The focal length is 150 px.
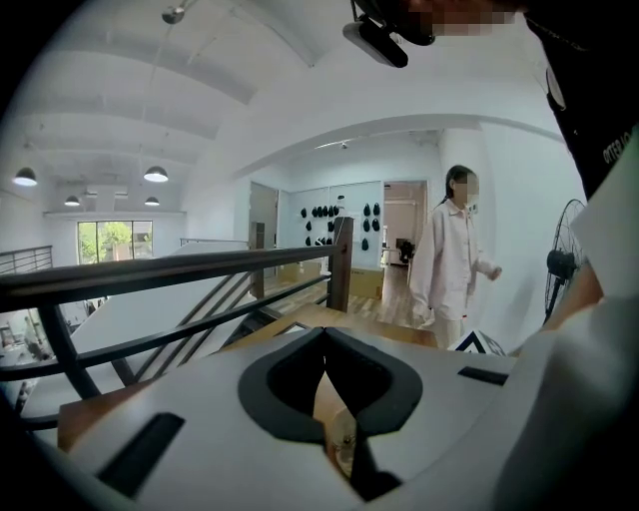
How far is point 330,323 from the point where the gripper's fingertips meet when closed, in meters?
0.495

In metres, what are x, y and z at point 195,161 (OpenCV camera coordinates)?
(-3.721, -2.780, 3.290)

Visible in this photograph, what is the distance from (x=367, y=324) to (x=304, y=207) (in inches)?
140.37

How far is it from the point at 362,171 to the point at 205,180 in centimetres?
367.6

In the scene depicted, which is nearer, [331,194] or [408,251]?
[331,194]

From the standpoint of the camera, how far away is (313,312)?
2.097 ft

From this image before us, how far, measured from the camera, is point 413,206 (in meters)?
5.142

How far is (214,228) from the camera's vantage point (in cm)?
306.9

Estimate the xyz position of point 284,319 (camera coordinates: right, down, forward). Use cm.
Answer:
(-14.3, 26.2, 56.3)

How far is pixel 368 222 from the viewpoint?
297.0 centimetres

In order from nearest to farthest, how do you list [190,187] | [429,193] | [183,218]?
1. [429,193]
2. [190,187]
3. [183,218]

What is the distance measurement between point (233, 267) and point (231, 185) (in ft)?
10.040

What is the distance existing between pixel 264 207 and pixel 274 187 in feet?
1.917

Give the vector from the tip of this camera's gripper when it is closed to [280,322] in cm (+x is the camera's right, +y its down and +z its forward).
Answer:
(-16.2, 21.0, 42.8)

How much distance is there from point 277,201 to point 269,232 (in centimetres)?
83.8

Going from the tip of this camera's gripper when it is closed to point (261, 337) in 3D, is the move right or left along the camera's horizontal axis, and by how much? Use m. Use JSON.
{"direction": "left", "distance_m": 0.200}

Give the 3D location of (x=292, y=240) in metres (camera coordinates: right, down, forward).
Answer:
(-0.753, -0.382, 3.975)

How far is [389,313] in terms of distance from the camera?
2.035 meters

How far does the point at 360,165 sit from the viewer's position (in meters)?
2.949

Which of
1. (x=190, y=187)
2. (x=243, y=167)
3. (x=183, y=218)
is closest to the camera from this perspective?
(x=243, y=167)

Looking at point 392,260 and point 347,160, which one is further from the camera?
point 392,260

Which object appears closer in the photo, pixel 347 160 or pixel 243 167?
pixel 243 167

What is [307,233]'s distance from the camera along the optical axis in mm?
3732

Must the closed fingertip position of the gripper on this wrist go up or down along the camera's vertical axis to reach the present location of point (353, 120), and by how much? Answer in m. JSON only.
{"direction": "up", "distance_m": 1.278}

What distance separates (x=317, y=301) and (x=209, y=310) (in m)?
1.495

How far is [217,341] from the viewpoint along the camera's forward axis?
4.726 ft

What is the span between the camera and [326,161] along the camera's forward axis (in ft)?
10.911
